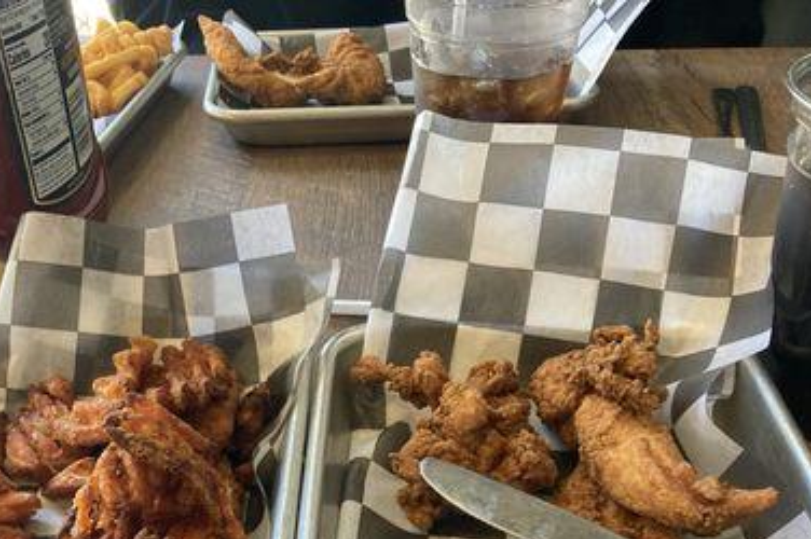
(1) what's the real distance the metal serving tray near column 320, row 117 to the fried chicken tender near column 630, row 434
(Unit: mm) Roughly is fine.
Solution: 320 mm
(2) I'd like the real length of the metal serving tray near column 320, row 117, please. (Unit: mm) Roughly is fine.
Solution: 211 mm
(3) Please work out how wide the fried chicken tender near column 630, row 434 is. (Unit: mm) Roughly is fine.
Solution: 37 mm
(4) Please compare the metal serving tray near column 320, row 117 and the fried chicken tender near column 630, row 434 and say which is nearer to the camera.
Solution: the fried chicken tender
